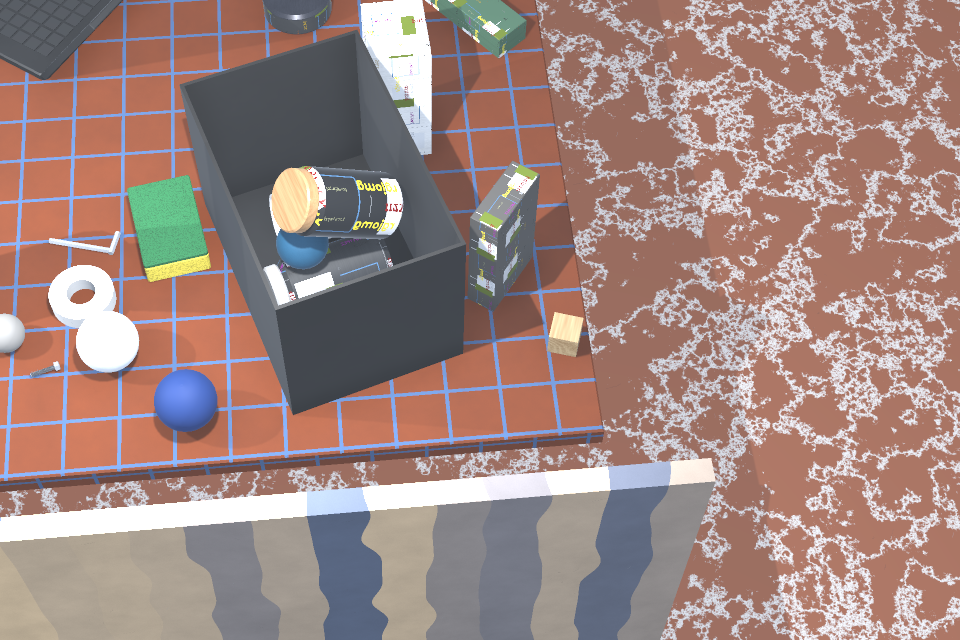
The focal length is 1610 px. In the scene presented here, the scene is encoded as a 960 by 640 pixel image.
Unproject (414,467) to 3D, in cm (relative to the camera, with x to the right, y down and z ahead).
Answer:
(-10.0, 22.4, 244.0)

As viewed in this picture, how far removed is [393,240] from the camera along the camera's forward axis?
6.077ft

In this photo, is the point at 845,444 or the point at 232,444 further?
the point at 845,444

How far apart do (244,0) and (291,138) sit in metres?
0.297

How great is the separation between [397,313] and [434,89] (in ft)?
1.395

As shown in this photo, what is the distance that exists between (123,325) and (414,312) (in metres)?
0.320

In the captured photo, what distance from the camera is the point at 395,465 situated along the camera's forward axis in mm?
2441

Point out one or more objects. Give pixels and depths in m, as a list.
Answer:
- hex key [88, 246]: 1.835 m

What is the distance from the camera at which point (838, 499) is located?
7.968 feet

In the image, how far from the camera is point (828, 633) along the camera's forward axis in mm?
2320

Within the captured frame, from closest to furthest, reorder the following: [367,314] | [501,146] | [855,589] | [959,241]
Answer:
[367,314] < [501,146] < [855,589] < [959,241]

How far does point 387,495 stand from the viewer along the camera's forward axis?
1.222m

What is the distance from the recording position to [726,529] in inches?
94.46

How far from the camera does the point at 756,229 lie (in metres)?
2.678

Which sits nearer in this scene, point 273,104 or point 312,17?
point 273,104

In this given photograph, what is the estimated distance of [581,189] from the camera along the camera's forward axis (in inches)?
106.76

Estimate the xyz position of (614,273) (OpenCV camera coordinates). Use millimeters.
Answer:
(220, -76, 2627)

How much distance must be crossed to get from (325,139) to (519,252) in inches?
10.65
